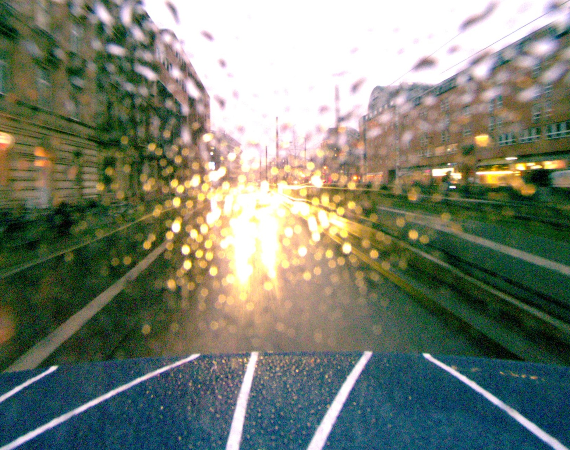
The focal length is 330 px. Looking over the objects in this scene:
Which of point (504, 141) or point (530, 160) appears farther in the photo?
point (504, 141)

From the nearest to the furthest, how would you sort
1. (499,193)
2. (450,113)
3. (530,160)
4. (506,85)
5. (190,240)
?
(190,240), (499,193), (530,160), (506,85), (450,113)

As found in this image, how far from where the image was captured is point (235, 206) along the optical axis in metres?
19.6

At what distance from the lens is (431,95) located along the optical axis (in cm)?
6591

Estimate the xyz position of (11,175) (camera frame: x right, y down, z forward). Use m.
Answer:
(-11.69, -2.07, 13.15)

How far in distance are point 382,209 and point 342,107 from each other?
5089mm

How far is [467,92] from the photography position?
55.2 metres

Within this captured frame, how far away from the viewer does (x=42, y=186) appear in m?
15.8

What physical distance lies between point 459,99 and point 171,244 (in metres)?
61.4

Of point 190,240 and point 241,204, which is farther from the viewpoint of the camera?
point 241,204

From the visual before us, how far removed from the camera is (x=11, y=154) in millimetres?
13002

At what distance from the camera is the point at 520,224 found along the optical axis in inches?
513

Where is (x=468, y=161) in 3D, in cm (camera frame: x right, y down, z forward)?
(3009, -1086, 5775)

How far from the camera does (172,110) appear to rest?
4028cm

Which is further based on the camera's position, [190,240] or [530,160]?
[530,160]

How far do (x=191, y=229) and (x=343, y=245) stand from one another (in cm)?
668

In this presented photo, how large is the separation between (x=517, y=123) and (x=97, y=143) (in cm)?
4992

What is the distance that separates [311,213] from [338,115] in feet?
17.0

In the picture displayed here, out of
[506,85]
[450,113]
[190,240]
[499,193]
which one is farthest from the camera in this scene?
[450,113]

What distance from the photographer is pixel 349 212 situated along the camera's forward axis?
958cm

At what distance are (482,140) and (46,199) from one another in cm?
5693

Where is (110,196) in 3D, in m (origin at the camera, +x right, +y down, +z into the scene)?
(-12.21, -1.99, 22.18)

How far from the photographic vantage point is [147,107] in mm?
26497
